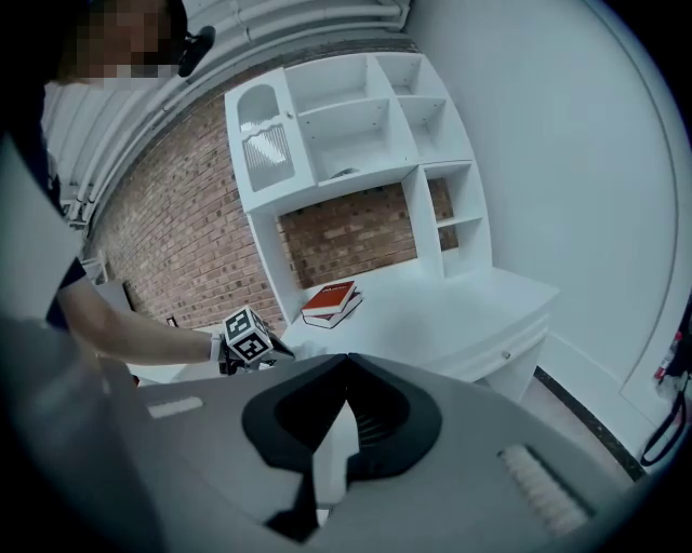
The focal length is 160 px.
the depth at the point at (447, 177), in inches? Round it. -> 29
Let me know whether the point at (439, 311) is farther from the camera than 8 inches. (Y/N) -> Y.
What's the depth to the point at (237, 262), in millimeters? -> 922
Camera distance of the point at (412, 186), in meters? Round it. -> 0.66
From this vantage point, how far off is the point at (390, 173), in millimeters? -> 599
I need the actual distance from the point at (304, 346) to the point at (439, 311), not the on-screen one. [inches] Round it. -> 18
